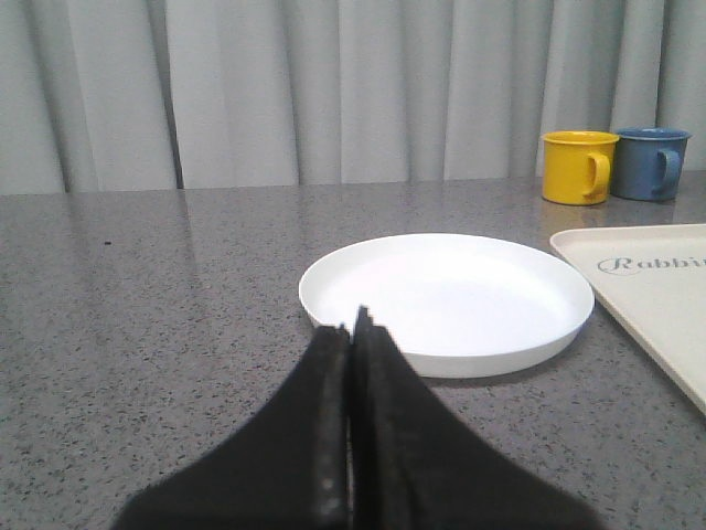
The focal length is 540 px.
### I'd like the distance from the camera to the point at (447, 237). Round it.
It's roughly 18 inches from the lens.

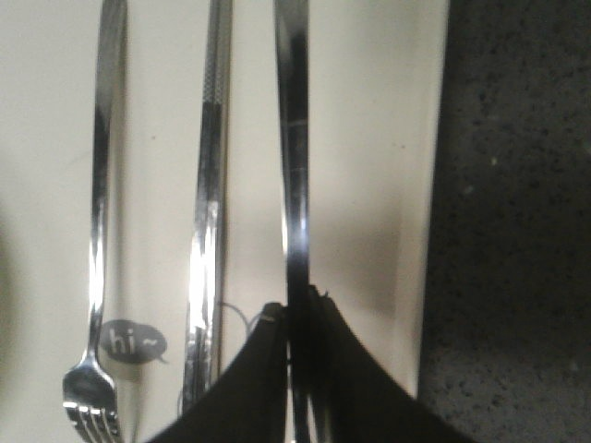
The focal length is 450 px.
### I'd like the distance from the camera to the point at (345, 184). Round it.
It's roughly 6 inches from the lens.

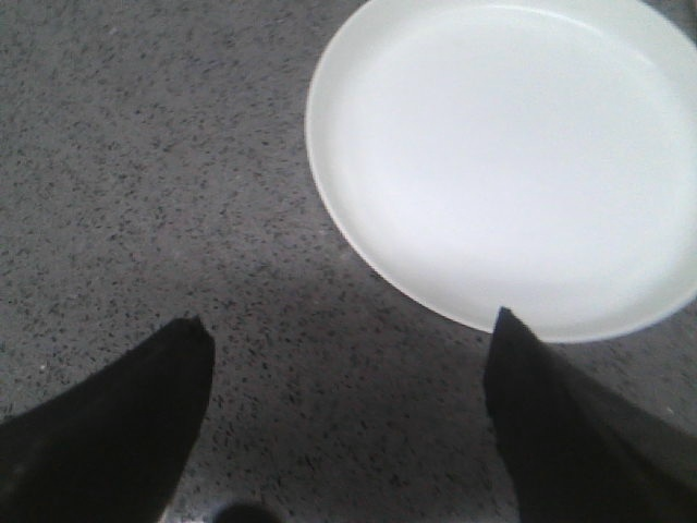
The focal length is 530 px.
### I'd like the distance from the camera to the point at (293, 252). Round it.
It's roughly 9 inches from the lens.

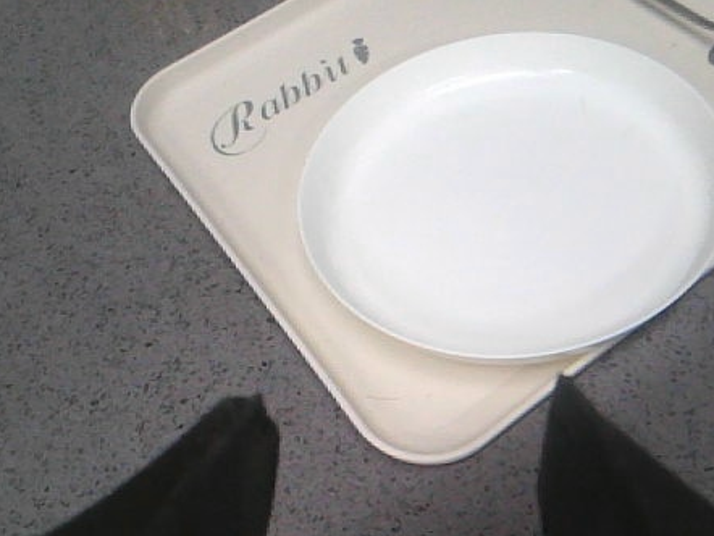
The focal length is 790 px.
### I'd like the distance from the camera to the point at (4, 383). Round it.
It's roughly 14 inches from the lens.

